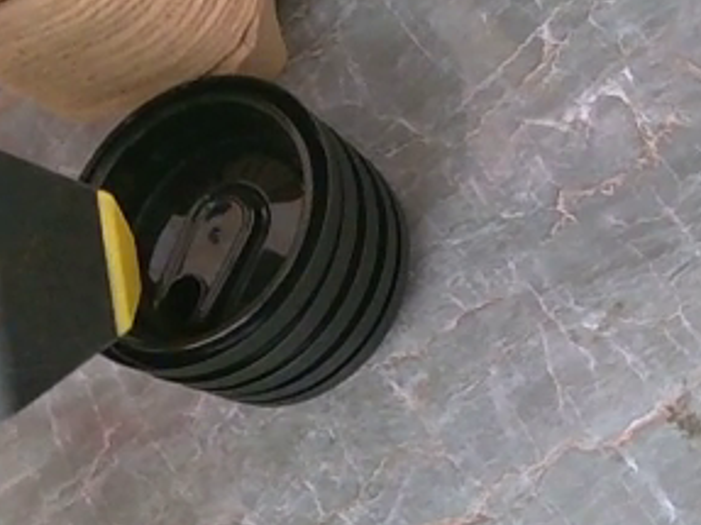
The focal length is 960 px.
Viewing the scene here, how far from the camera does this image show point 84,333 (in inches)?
8.65

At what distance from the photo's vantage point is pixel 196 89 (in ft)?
0.945

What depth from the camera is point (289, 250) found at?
27.4 centimetres

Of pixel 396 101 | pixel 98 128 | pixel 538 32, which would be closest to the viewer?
pixel 538 32

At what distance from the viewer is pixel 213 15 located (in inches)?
11.47

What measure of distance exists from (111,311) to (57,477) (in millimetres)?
163

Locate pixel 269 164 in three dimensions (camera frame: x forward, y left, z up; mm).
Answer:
(290, 24, 29)

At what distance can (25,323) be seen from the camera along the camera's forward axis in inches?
8.10

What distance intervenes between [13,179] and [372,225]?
104 mm

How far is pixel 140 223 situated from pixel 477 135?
0.111 metres

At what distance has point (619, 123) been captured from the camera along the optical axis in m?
0.286

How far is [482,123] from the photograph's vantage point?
0.309 meters

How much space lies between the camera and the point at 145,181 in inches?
11.98

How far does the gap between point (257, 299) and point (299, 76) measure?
0.122 meters

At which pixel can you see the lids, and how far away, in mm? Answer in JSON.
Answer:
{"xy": [272, 262], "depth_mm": 276}

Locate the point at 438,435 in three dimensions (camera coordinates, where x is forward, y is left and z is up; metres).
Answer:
(0.292, -0.027, -0.053)

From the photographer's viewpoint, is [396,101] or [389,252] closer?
[389,252]

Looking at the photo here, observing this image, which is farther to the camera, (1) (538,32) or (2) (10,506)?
(2) (10,506)
